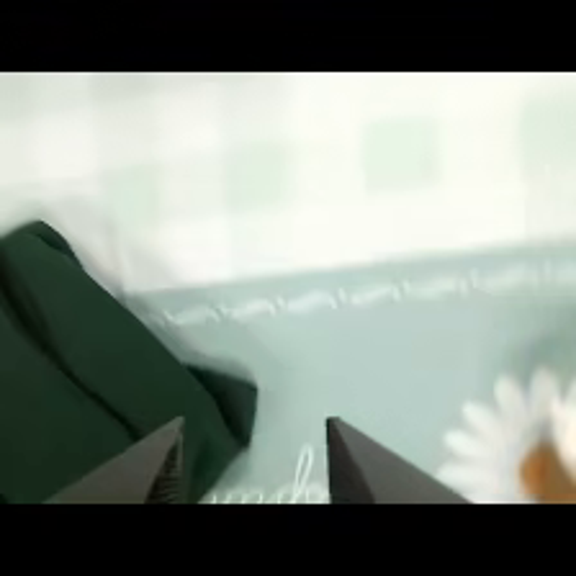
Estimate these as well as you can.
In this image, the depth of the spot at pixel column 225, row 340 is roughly 36.7cm.
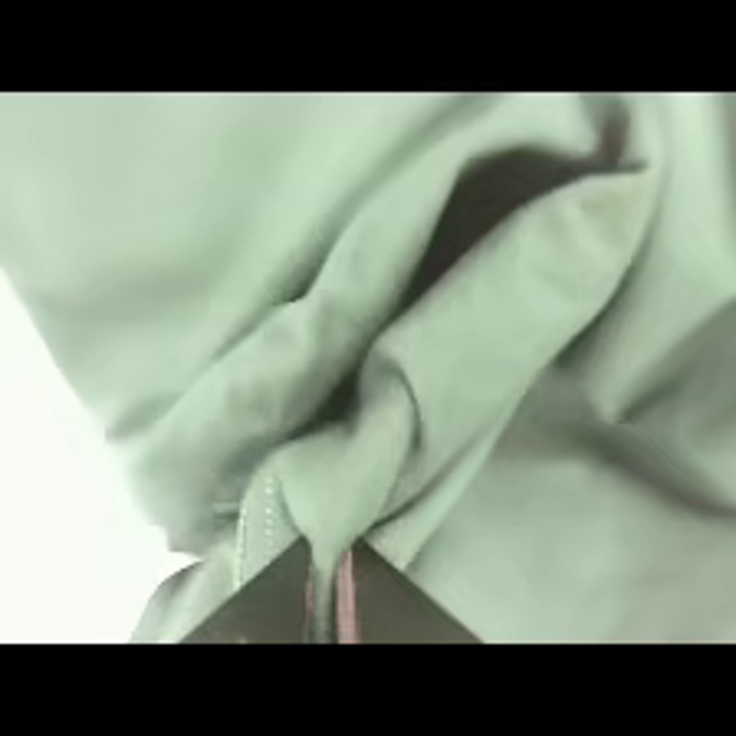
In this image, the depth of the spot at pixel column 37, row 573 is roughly 32.3cm.
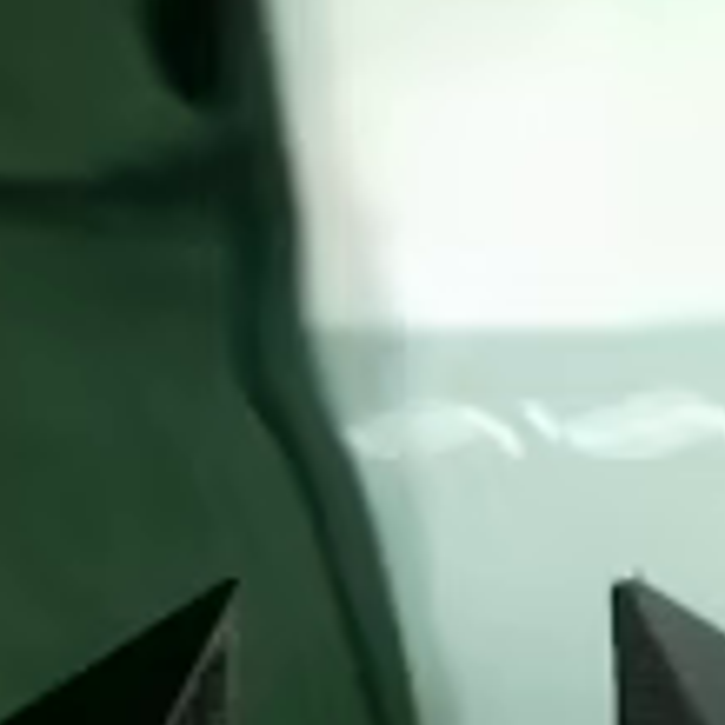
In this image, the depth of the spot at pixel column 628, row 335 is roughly 23.8cm.
